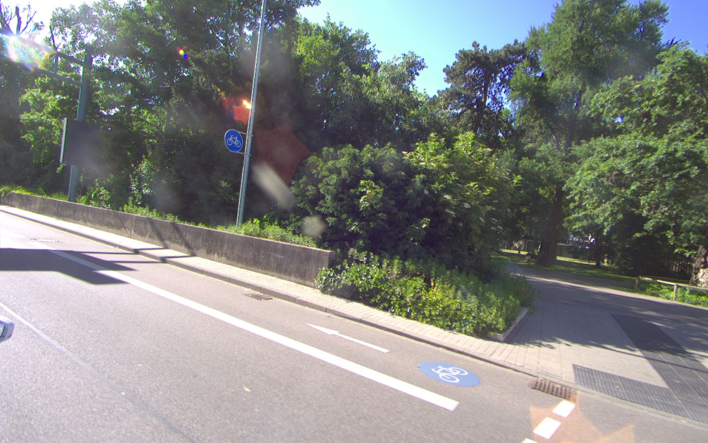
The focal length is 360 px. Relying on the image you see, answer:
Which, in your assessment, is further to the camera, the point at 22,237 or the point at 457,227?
the point at 22,237

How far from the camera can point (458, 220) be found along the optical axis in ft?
30.6

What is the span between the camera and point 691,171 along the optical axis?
1399 centimetres

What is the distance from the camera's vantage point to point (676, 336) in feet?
26.6

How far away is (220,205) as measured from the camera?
39.2 ft

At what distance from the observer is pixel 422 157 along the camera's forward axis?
31.7ft

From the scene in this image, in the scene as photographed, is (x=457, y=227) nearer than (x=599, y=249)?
Yes

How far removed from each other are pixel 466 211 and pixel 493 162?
2505 millimetres

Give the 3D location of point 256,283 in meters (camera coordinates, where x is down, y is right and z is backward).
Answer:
(1.09, -2.15, -7.93)

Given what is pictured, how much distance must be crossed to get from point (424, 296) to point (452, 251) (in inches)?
129

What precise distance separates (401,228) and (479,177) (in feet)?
10.1

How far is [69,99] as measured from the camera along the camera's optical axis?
708 inches

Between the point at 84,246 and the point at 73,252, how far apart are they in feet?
4.36

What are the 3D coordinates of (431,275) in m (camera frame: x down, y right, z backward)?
(0.87, 1.55, -7.39)

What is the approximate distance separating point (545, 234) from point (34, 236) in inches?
1256

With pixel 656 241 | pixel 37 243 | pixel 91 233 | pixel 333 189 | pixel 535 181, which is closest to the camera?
pixel 333 189

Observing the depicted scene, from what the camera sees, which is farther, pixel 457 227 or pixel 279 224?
pixel 279 224

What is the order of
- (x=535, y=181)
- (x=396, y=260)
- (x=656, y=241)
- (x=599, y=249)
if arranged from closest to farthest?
(x=396, y=260) → (x=535, y=181) → (x=656, y=241) → (x=599, y=249)

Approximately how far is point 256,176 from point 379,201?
583cm

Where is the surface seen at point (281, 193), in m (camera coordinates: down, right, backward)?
(-1.22, -2.54, -12.39)

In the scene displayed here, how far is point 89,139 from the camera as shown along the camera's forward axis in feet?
54.0

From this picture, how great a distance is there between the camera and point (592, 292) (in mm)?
15110

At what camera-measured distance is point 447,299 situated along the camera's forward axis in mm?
6771
